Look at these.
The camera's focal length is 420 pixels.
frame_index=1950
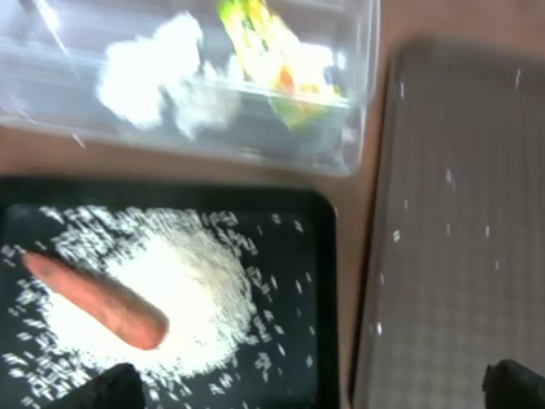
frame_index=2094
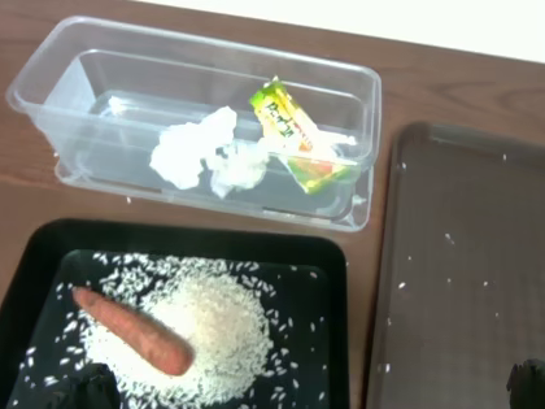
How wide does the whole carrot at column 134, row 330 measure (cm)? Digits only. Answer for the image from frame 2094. 2.7
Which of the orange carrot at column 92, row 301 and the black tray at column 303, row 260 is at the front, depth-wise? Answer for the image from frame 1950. orange carrot
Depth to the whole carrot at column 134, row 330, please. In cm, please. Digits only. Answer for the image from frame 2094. 34.0
